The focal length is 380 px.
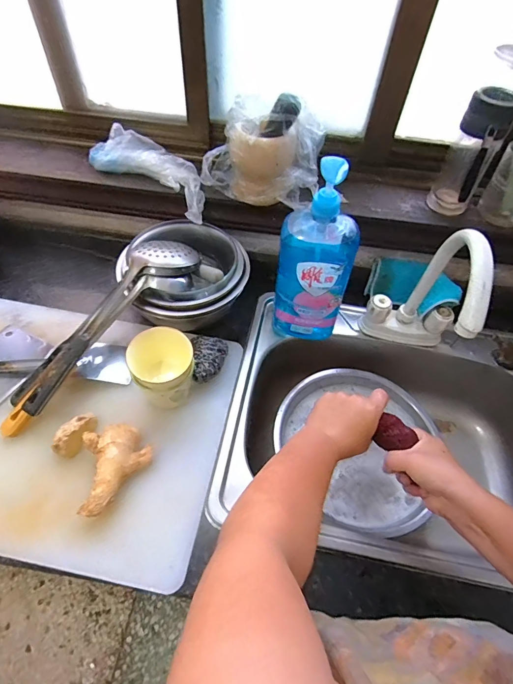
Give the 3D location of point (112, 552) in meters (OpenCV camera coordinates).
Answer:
(-0.169, 0.246, 0.444)

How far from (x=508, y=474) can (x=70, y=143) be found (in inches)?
39.80

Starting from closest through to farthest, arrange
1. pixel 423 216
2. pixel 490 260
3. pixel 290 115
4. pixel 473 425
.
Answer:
pixel 490 260 < pixel 290 115 < pixel 423 216 < pixel 473 425

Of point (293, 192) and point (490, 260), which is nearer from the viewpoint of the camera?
point (490, 260)

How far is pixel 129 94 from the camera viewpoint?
66.5cm

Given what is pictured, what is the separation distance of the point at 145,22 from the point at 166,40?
37 millimetres

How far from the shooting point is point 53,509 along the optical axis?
0.470m

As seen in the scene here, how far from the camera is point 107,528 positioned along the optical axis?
1.508 ft

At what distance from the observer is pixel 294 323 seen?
2.052 feet

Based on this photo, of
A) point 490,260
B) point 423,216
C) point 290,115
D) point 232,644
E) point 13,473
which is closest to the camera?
point 232,644

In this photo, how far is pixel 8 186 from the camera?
73.1 cm

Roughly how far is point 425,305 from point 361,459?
0.919 feet

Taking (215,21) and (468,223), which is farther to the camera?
(468,223)

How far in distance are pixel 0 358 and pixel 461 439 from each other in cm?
81.3

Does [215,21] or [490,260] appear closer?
[490,260]

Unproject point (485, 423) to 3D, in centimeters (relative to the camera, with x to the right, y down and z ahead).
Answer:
(41.9, 14.9, 69.1)

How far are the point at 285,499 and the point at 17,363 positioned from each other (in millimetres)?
476

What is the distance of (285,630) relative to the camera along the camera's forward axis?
0.645ft

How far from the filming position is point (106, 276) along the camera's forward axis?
0.712 metres

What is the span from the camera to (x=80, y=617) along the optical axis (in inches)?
40.62

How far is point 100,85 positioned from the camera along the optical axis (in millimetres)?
659

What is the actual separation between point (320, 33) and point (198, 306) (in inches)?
19.44

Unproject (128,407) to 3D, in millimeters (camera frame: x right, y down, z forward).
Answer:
(-190, 98, 564)
